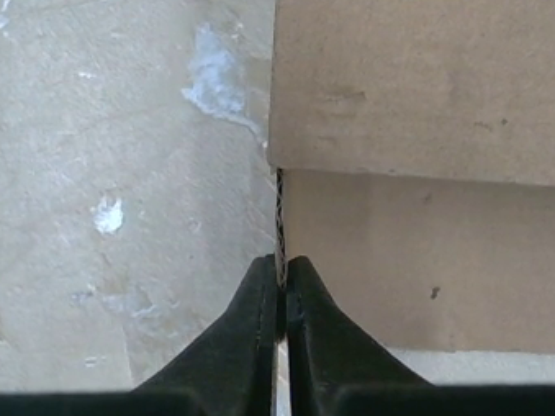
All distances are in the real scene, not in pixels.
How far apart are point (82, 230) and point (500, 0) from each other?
0.408 feet

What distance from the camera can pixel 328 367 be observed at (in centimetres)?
8.3

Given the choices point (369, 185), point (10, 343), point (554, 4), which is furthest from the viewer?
point (10, 343)

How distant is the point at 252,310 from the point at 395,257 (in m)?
0.07

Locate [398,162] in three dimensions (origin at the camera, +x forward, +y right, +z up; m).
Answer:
(0.107, 0.020, 0.008)

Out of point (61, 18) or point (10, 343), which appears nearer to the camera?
point (61, 18)

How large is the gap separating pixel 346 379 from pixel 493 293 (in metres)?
0.10

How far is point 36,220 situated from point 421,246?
0.10m

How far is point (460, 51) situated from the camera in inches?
3.98

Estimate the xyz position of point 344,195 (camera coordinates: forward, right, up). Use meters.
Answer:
(0.158, 0.017, 0.003)

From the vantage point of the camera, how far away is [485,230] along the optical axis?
164mm

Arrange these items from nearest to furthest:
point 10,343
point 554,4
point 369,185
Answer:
1. point 554,4
2. point 369,185
3. point 10,343

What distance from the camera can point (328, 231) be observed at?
16.2cm

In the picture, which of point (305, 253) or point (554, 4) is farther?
point (305, 253)

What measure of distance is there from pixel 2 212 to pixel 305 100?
0.11 meters

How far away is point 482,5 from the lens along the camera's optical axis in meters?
0.10

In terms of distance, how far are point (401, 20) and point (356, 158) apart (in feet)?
0.08

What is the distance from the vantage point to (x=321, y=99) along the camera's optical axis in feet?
0.34

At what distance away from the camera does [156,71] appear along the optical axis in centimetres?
16.3

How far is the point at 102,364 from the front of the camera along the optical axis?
19.1 centimetres

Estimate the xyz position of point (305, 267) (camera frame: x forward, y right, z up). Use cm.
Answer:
(13.2, 0.6, -1.2)

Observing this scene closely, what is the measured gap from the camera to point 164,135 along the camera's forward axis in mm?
168

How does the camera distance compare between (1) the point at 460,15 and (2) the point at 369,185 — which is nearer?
(1) the point at 460,15
